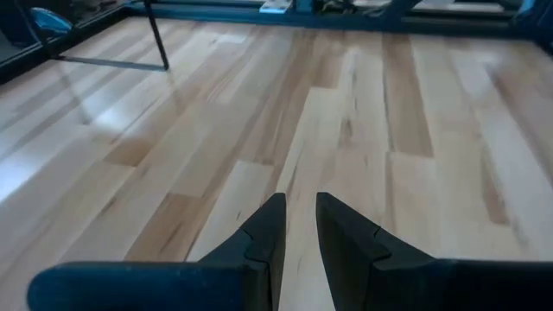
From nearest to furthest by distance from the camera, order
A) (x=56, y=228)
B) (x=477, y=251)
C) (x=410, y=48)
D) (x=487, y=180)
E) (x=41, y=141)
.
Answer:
(x=477, y=251)
(x=56, y=228)
(x=487, y=180)
(x=41, y=141)
(x=410, y=48)

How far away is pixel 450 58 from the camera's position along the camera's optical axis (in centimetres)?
40.5

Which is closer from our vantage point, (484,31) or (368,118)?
(368,118)

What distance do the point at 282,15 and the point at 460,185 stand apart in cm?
41.7

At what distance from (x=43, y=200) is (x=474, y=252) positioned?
1.097ft

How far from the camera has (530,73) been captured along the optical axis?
36.6cm

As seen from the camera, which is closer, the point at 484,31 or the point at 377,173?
the point at 377,173

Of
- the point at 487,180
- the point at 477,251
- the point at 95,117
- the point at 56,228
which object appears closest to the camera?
the point at 477,251

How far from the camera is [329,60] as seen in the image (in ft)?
1.334

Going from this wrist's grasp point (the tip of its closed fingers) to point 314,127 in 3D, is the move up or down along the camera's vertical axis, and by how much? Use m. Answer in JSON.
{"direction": "up", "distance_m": 0.051}

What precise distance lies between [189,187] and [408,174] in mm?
189

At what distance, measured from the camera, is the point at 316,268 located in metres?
0.185

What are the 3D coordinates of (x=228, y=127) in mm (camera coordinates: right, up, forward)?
(-53, 32, 297)

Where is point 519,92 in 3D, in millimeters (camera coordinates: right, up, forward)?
(290, 78, 333)

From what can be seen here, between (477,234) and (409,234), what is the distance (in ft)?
0.157

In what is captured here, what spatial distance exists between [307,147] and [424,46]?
31.0 cm

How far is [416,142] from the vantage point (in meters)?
0.273

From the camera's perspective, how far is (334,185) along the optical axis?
0.774 ft

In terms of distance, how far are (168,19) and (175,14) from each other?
0.057 feet

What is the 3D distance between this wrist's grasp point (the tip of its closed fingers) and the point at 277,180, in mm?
132

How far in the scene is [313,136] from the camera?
0.282 m

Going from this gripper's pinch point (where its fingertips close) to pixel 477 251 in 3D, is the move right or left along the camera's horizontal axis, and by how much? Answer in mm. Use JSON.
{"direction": "right", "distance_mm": 126}

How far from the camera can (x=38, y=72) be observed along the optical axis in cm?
40.2

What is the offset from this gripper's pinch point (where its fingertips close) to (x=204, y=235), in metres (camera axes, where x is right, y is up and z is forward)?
(-0.064, -0.038, 0.095)

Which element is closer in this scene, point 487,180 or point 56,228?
point 56,228

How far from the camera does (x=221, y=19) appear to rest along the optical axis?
1.750 ft

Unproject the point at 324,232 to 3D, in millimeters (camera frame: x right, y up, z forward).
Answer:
(15, -25, 92)
